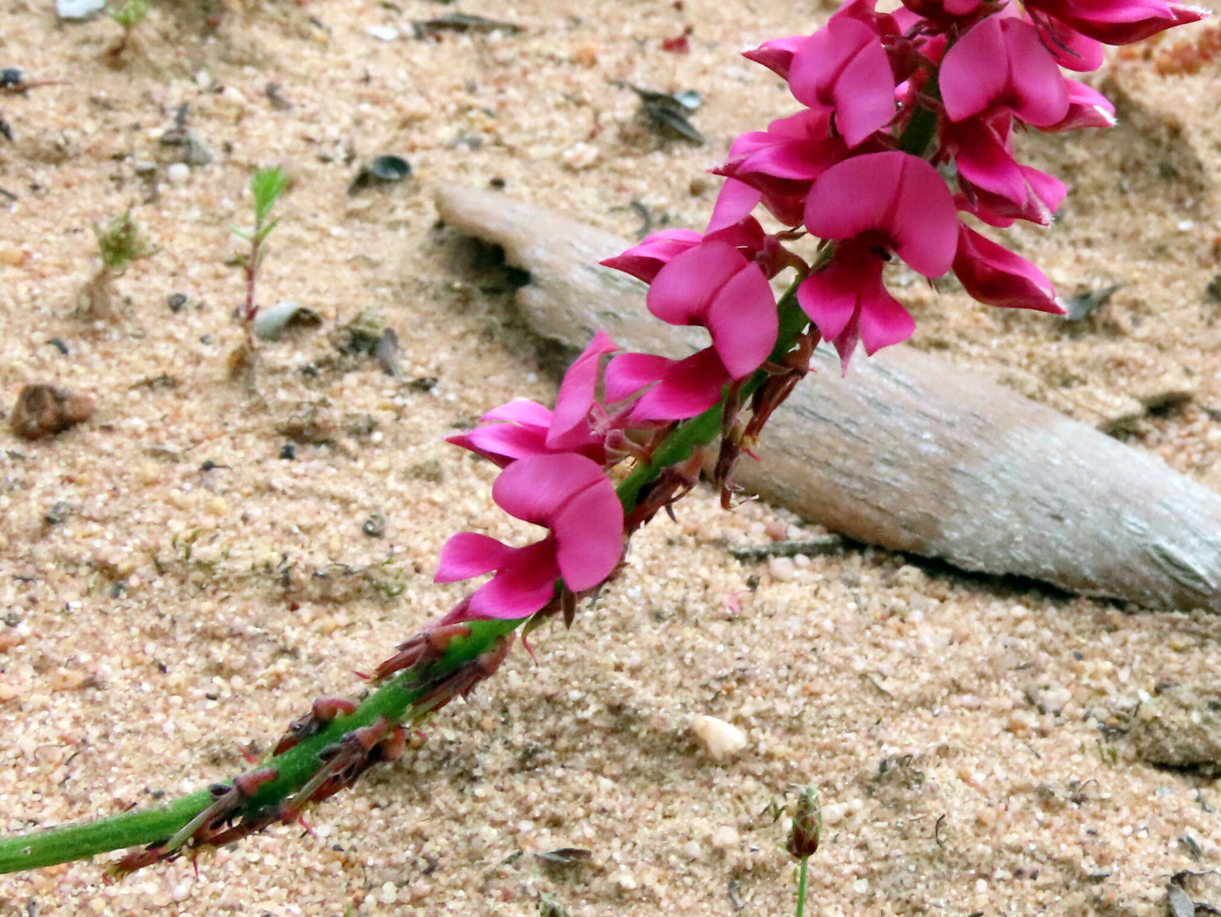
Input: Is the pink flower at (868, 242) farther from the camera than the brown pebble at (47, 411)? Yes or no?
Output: No.
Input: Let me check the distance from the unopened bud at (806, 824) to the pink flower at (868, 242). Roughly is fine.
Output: Approximately 0.05 meters.
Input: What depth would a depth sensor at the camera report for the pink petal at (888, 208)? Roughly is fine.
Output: Approximately 0.11 meters.
